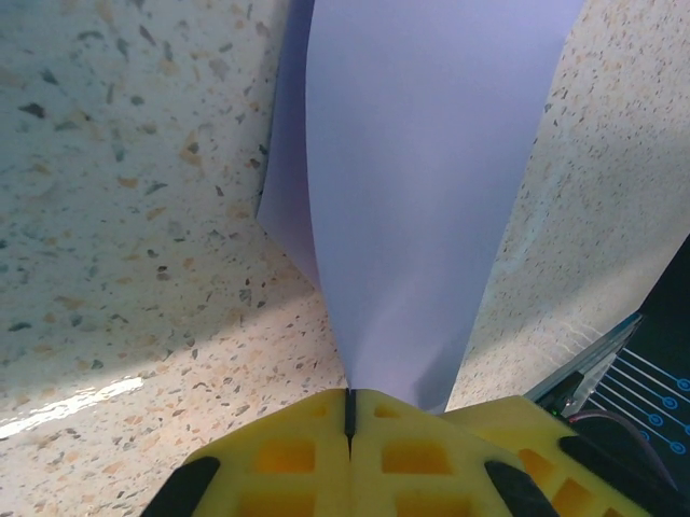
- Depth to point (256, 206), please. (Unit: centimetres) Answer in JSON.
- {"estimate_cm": 8.9}
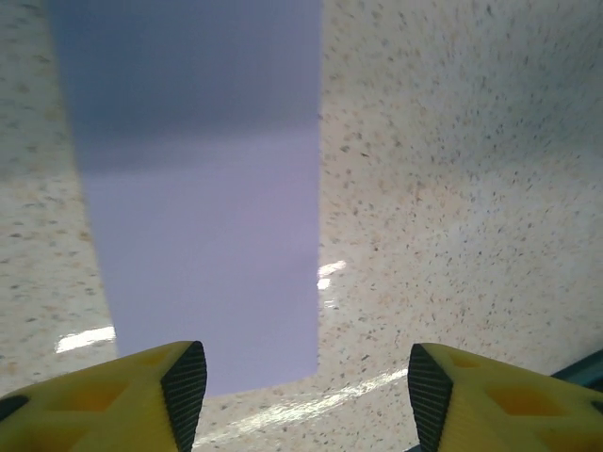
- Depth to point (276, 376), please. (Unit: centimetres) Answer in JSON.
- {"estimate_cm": 20.7}
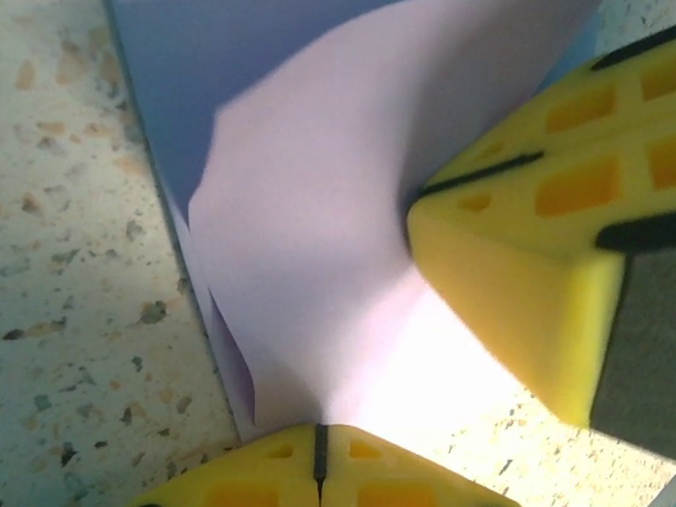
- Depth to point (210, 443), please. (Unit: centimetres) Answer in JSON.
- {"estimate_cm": 8.0}
